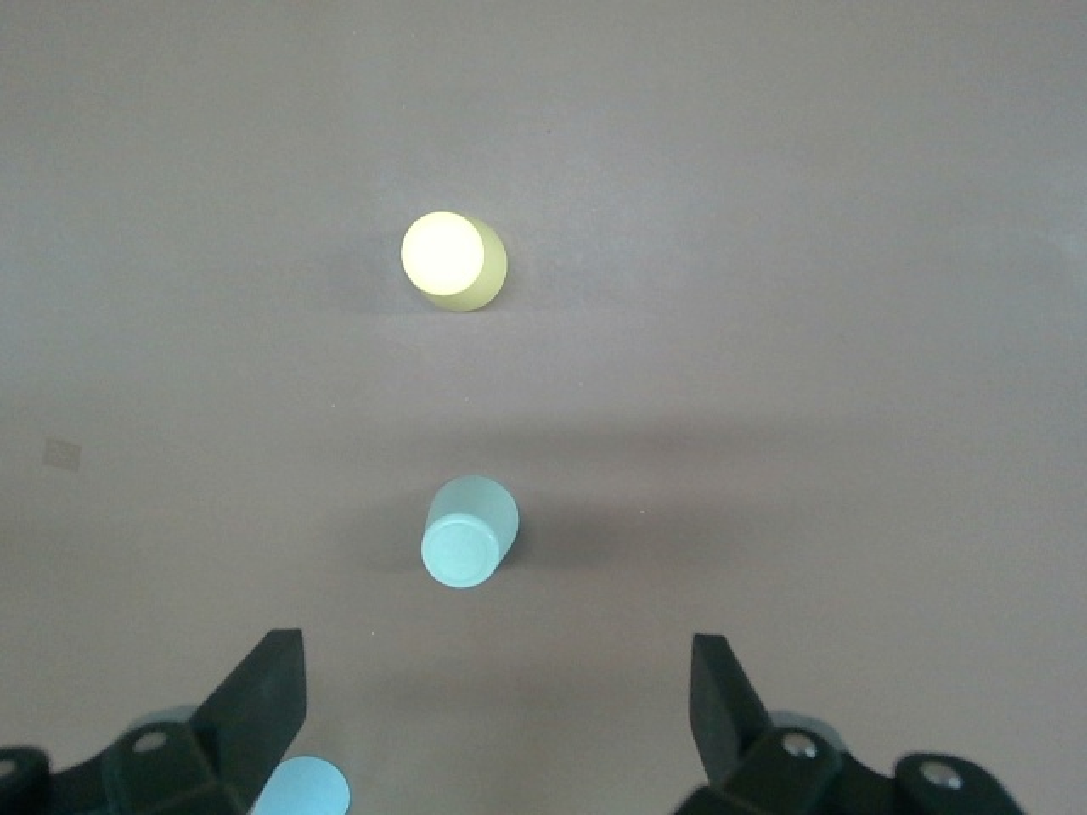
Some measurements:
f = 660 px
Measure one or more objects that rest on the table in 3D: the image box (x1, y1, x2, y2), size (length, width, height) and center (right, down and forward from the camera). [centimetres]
light blue cup: [421, 475, 520, 589]; [6.7, 6.4, 8.1]; [-5.4, 9.3, 51.2] cm

